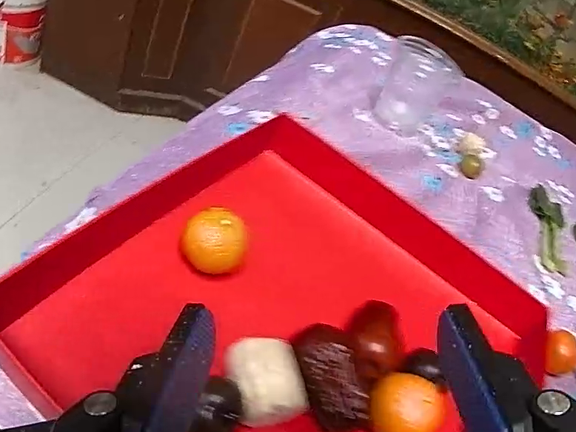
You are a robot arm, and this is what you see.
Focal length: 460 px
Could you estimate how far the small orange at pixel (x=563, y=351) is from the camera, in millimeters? approx. 272 millimeters
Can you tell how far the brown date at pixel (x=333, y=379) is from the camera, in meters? approx. 0.18 meters
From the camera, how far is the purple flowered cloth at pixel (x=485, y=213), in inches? approx. 16 inches
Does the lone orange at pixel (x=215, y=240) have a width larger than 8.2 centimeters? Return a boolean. false
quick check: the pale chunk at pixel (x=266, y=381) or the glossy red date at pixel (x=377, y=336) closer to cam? the pale chunk
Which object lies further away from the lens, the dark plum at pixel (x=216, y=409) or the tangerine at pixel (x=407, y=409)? the tangerine
